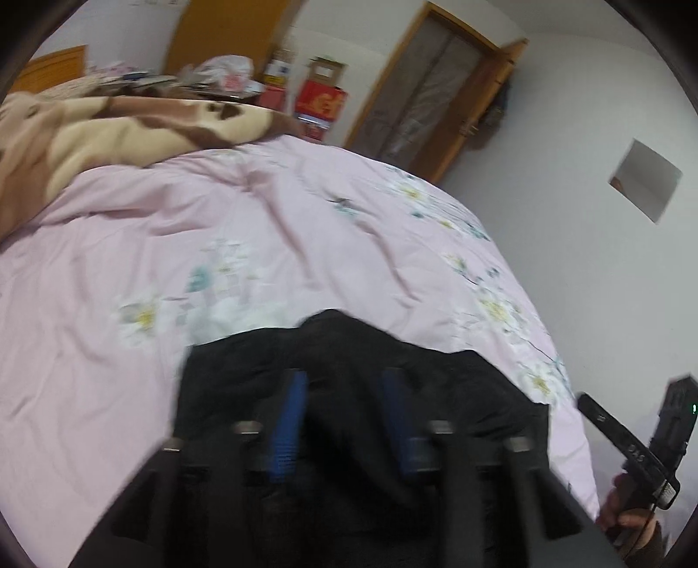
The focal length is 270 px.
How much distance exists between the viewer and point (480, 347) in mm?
475

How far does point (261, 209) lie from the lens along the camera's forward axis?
0.48 metres

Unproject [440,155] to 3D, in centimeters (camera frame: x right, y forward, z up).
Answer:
(80.8, 190.7, 125.8)

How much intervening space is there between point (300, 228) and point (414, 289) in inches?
9.42

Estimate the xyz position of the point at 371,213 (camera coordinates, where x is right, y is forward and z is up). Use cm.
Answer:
(6.5, 62.9, 22.6)

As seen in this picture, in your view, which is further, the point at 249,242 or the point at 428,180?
the point at 428,180

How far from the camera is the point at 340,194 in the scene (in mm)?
653

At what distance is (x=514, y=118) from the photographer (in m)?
1.48

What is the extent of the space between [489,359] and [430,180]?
1.96 m

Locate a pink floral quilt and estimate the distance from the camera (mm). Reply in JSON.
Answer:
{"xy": [175, 245], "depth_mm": 343}

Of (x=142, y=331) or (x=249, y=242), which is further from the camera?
(x=249, y=242)

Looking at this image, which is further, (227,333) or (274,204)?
(274,204)

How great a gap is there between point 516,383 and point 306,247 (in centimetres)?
48.0

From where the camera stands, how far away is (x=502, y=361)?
1.532 feet

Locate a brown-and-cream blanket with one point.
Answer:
(109, 131)

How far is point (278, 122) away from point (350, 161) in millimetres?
293

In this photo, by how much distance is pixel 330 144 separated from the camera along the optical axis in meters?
2.29

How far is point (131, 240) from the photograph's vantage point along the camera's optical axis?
1.017 ft

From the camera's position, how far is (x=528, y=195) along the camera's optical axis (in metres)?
1.37
